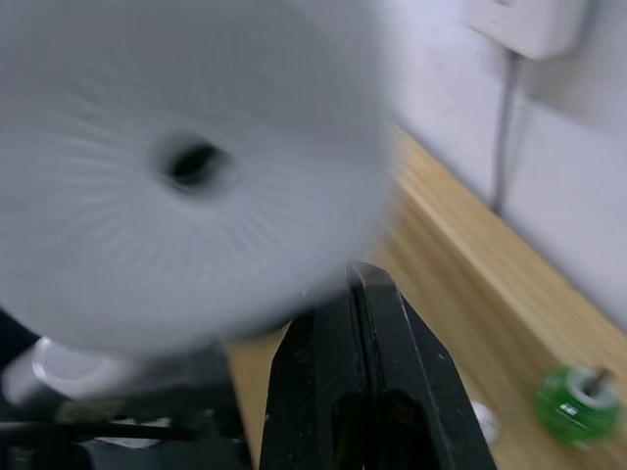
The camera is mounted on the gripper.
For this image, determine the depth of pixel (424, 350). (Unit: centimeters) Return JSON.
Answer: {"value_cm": 6.7}
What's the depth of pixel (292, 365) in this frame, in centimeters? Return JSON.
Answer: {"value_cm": 6.4}
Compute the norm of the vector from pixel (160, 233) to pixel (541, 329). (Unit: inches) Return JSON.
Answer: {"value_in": 12.9}
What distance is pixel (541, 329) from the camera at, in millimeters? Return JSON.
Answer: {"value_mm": 304}
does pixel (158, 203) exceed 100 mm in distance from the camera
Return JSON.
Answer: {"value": false}
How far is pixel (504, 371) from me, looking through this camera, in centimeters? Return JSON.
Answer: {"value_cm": 28.7}
